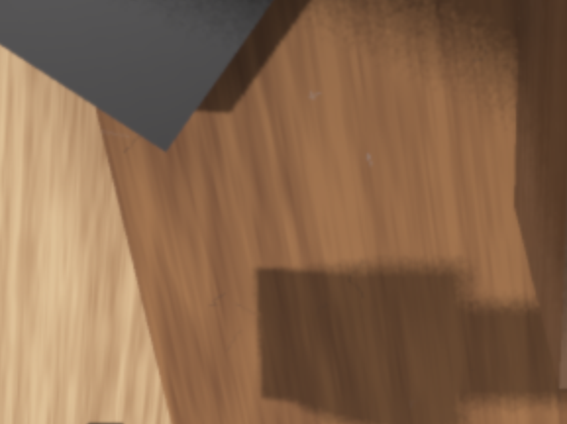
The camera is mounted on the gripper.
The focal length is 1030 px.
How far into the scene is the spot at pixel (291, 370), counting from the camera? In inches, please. 6.9 inches or so.
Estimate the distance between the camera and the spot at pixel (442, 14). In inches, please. Depth: 5.8 inches.
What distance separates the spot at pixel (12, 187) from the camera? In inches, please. Depth: 6.6 inches.
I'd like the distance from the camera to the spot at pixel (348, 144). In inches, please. Somewhere near 6.2 inches.
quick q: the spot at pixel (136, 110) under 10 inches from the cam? Yes.
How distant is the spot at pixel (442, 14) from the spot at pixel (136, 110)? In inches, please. About 1.8 inches.
